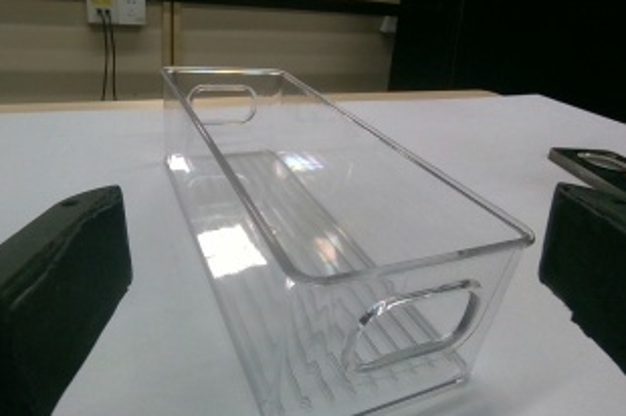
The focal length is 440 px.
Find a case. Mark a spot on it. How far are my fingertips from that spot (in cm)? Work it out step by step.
Where the fingertips would meet: at (328, 202), depth ≈ 11.4 cm
Case: at (360, 253), depth ≈ 26.4 cm
Ahead = object depth - fingertip depth = 26.4 - 11.4 = 15.0 cm
Right of the fingertips ≈ 3.2 cm
Down from the fingertips ≈ 4.1 cm
Straight-line distance = sqrt(ahead^2 + right^2 + down^2) = sqrt(15.0^2 + 3.2^2 + 4.1^2) = 15.9 cm
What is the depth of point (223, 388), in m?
0.18
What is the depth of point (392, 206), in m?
0.23
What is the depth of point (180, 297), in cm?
22.0
